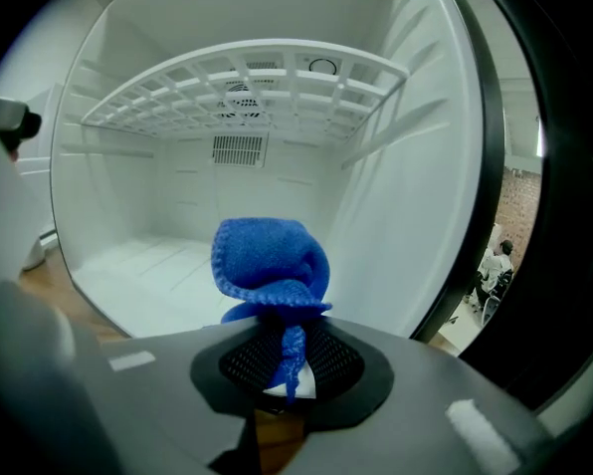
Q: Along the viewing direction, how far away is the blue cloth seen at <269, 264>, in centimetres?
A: About 9.0 cm
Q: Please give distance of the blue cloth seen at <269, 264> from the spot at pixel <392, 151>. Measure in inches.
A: About 4.1 in
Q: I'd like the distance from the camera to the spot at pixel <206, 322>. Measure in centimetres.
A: About 12.1 cm
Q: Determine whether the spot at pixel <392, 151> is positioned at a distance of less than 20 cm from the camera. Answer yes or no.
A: Yes
